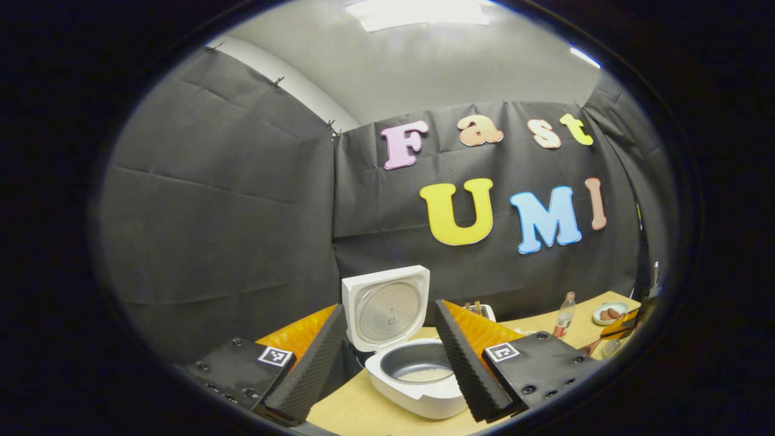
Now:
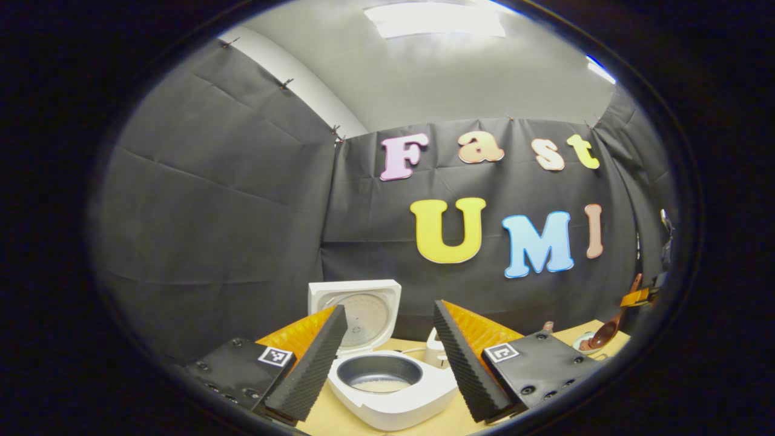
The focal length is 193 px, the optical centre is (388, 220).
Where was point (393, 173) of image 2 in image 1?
[397, 161]
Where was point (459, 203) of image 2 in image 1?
[467, 185]
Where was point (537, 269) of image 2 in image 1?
[549, 243]
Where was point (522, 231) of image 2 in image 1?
[530, 207]
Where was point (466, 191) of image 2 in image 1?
[472, 172]
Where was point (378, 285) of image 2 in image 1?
[408, 272]
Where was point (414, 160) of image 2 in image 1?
[416, 147]
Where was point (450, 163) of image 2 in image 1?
[453, 147]
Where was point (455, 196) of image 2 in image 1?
[462, 178]
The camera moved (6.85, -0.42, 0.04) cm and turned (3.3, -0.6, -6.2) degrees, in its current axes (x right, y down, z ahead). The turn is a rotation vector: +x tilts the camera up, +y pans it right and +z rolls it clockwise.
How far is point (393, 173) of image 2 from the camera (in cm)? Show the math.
Match in image 1: (397, 161)
Lens distortion: too large to triangulate
Depth by eye ≈ 109.5 cm
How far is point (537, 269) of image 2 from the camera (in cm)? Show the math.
Match in image 1: (549, 243)
Lens distortion: too large to triangulate
Depth by eye ≈ 64.1 cm
